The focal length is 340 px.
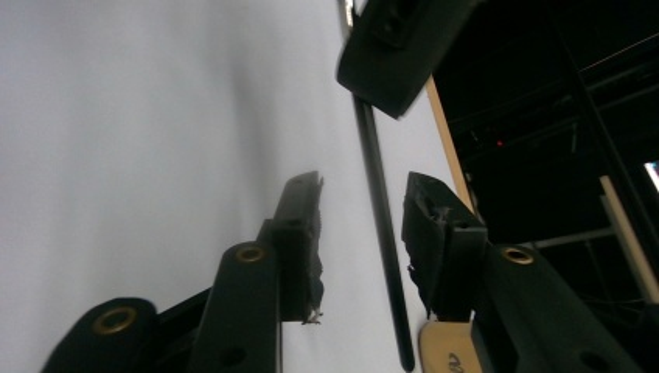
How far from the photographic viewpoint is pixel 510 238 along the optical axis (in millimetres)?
2074

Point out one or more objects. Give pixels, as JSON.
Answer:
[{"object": "stick", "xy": [380, 232]}]

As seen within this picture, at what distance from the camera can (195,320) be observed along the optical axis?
6.7cm

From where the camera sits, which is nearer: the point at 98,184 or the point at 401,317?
the point at 401,317

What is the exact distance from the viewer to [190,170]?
19.6cm

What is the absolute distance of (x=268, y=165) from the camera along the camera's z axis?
240 mm

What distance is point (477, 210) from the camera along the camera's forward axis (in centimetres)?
222.6

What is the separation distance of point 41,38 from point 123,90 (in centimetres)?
3.9

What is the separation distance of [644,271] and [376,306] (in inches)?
38.15

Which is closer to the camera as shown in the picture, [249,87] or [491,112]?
[249,87]

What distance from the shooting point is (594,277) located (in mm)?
1532

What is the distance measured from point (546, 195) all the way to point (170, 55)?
2186 mm

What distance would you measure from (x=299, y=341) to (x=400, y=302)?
12.7 centimetres

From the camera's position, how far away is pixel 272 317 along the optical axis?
53 mm

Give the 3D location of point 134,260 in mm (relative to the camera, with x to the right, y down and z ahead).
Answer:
(-93, 36, 161)

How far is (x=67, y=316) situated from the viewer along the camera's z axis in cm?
13.7

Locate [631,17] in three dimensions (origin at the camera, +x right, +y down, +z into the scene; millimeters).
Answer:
(1004, -558, 1116)

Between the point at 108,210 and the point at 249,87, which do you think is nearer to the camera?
the point at 108,210
